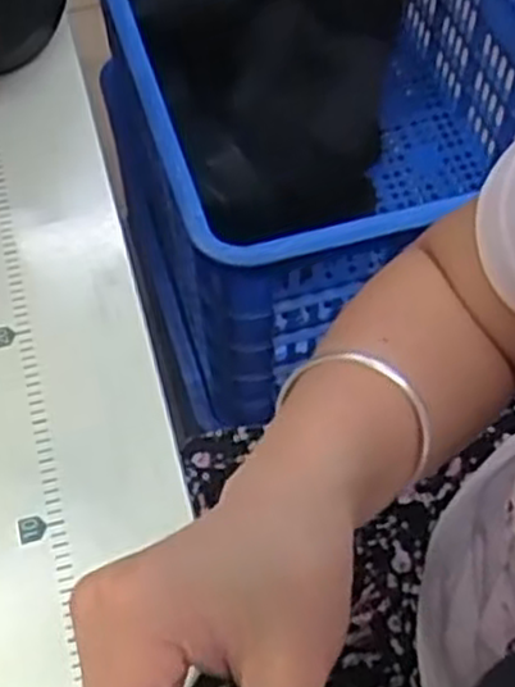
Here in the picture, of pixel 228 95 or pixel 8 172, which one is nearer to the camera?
pixel 8 172

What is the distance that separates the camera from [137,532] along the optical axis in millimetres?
400

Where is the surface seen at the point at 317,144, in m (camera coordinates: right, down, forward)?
(0.066, -0.221, 1.025)

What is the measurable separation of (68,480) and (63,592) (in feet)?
0.164

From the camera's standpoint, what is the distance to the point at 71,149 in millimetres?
503

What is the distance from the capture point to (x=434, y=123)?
3.687ft

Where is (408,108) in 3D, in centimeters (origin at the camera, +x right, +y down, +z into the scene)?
(18.9, -29.6, 116.6)

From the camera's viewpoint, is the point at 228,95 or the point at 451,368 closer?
the point at 451,368

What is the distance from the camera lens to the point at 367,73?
1.057 m

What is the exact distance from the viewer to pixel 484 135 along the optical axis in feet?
3.417

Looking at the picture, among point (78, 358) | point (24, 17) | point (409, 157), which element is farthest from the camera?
point (409, 157)

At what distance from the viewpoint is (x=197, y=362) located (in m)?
0.969

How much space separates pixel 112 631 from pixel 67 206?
0.973ft

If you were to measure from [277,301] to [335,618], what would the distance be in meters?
0.503

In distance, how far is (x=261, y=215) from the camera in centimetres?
95.8

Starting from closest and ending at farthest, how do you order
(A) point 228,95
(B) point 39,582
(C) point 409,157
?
(B) point 39,582 → (A) point 228,95 → (C) point 409,157

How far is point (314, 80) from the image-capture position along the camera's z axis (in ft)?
3.348

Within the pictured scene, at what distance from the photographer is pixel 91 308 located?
45.3 cm

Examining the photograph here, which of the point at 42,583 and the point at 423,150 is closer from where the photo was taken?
the point at 42,583

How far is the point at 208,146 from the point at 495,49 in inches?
12.51

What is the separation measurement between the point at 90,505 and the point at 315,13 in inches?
29.81

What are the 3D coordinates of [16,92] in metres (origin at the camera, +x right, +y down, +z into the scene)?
(-0.139, -0.144, 0.525)

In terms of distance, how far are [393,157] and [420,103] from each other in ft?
0.369
